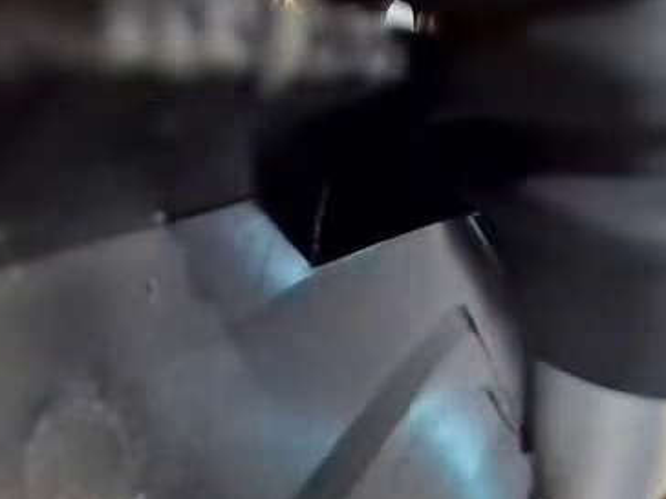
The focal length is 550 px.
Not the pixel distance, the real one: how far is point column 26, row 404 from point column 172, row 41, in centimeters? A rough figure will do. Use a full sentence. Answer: The distance separating point column 26, row 404 and point column 172, row 41 is roughly 6 centimeters.
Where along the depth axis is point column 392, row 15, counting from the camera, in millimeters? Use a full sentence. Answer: From the lens, point column 392, row 15 is about 83 millimeters away.
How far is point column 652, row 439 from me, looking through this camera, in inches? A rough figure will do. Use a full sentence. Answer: From the lens, point column 652, row 439 is about 3 inches away.
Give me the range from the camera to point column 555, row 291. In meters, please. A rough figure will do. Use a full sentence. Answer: The z-distance from the camera to point column 555, row 291 is 0.07 meters.
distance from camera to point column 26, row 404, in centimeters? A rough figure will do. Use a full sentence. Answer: The depth of point column 26, row 404 is 8 centimeters.
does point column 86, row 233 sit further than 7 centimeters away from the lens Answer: Yep
